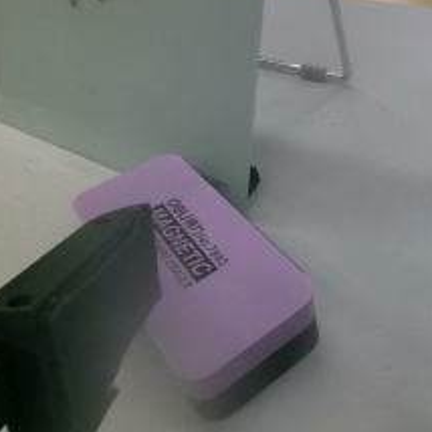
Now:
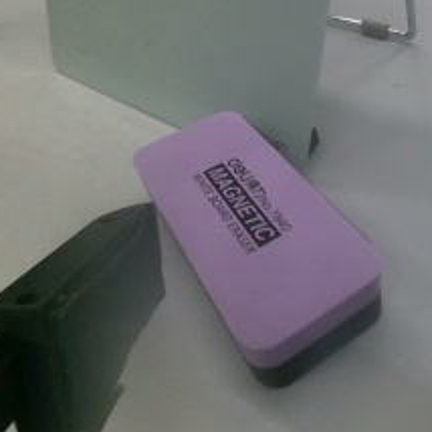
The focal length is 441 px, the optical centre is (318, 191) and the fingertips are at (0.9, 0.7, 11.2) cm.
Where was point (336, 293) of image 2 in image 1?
[269, 321]
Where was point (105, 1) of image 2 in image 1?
[48, 51]
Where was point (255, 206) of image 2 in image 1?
[193, 243]
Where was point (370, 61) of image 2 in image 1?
[309, 102]
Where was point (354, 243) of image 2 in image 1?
[286, 272]
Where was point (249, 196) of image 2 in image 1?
[187, 234]
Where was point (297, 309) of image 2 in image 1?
[232, 339]
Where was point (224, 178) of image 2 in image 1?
[164, 218]
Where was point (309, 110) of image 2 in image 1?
[246, 149]
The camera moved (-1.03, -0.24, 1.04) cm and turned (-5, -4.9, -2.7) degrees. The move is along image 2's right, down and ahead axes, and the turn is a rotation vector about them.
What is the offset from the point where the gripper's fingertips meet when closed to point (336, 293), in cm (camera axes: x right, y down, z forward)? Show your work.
Same point in image 1: (269, 321)
Lens distortion: small
With the camera's turn undone = (269, 321) rotated by (5, 4.9, 2.7) degrees = (303, 278)
Parallax in x = 303 − 336 = -33 px
Pixels from centre = 303 − 318 = -15 px
Depth = (focal length × move right − pixels from centre × move ahead) / parallax = (441 × (-1.03) − (-15) × 1.04) / (-33) = (-454.23 − (-15.6)) / (-33) = -438.63 / (-33) = 13.3 cm
Right of the camera = (x − centre x) × depth / focal length = (336 − 318) × 13.3 / 441 = 0.5 cm
Down from the camera = (y − centre y) × depth / focal length = (293 − 191) × 13.3 / 441 = 3.1 cm
From the fingertips = (right, down, depth) − fingertips = (0.5, 3.1, 13.3) − (0.9, 0.7, 11.2) = (-0.4, 2.4, 2.1) cm
Is that point where the fingertips would close? no
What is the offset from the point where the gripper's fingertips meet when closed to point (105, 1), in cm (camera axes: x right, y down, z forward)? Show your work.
Same point in image 1: (48, 51)
Lens distortion: small
With the camera's turn undone = (48, 51) rotated by (5, 4.9, 2.7) degrees = (97, 3)
Parallax in x = 97 − 105 = -8 px, too small to triangulate
Estimated depth ≈ 24.1 cm
Right of the camera = (x − centre x) × depth / focal length = (105 − 318) × 24.1 / 441 = -11.6 cm
Down from the camera = (y − centre y) × depth / focal length = (1 − 191) × 24.1 / 441 = -10.4 cm
From the fingertips = (right, down, depth) − fingertips = (-11.6, -10.4, 24.1) − (0.9, 0.7, 11.2) = (-12.5, -11.1, 12.9) cm
Is that point where the fingertips would close? no
